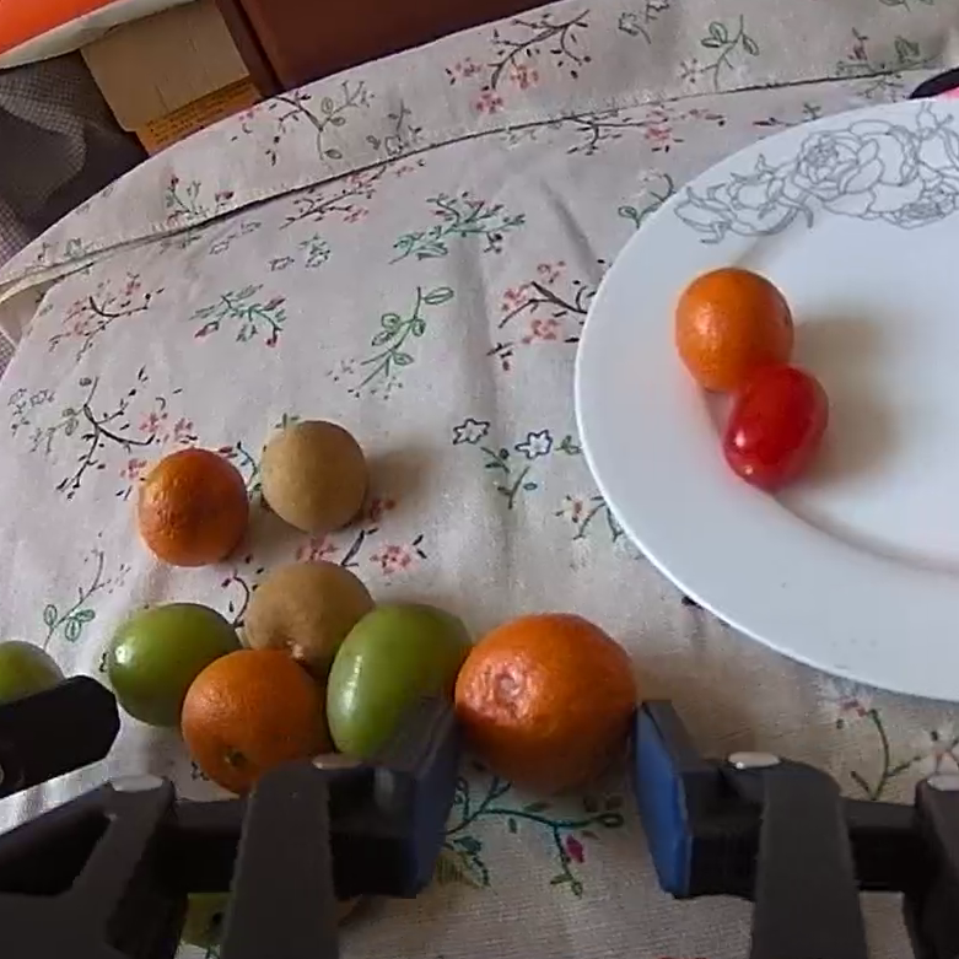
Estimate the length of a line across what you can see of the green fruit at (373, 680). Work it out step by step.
Physical span: about 3.2 cm
Edge pixels: (328, 719), (452, 615)
Span in pixels = sqrt((452 - 328)^2 + (719 - 615)^2) = 162 px
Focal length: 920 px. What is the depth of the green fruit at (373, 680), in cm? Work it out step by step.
Depth = focal length * physical span / span in pixels = 920 * 3.2 / 162 = 18.2 cm
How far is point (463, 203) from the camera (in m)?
0.317
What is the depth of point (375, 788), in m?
0.102
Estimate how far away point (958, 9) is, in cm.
31.1
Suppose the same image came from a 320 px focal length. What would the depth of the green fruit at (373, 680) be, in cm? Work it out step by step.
Depth = focal length * physical span / span in pixels = 320 * 3.2 / 162 = 6.3 cm
